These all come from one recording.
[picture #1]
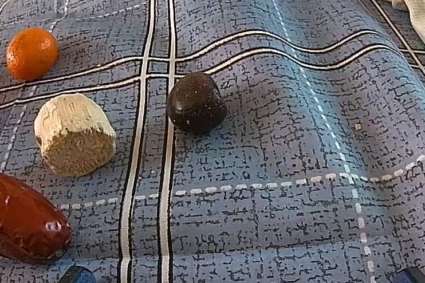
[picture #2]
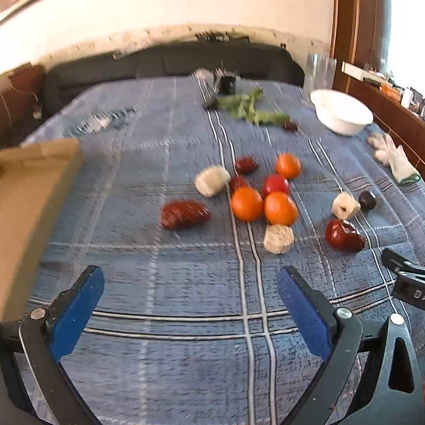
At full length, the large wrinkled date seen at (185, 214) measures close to 0.043 m.
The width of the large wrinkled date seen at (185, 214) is 0.026 m.
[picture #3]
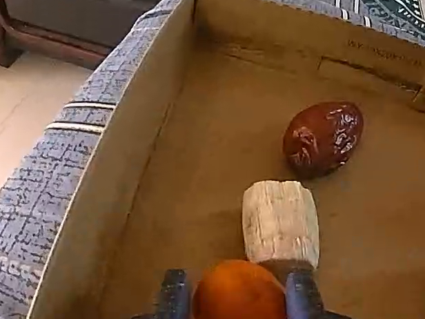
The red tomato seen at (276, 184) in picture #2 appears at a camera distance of 0.213 m.
